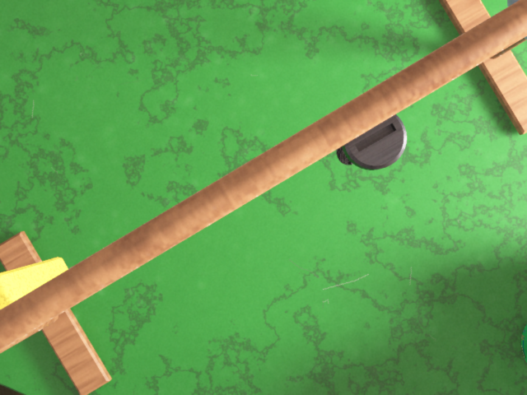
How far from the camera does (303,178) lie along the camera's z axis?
0.612 m

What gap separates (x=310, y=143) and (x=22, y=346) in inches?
17.70

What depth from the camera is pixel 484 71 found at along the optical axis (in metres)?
0.604

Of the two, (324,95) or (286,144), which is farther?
(324,95)

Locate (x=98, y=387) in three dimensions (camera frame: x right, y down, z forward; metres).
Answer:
(-0.152, 0.174, 0.601)

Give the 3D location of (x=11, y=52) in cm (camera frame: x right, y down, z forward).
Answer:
(-23.7, -13.6, 61.3)

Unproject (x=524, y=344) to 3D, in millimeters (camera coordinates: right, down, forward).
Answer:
(239, 134, 597)

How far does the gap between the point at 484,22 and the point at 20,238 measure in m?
0.467

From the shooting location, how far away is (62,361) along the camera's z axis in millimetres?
600

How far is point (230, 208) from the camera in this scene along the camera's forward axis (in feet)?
0.899

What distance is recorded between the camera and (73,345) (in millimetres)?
600

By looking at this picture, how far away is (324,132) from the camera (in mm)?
271

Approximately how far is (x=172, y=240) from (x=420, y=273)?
1.278ft

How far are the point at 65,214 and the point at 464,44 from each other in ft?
1.448

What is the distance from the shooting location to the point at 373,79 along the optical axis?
0.613 meters

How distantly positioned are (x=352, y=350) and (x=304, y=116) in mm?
224

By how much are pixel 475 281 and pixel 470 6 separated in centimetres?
25.4

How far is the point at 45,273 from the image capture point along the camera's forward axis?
0.428 meters

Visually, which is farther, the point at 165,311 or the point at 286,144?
the point at 165,311

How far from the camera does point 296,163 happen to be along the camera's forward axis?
272 millimetres
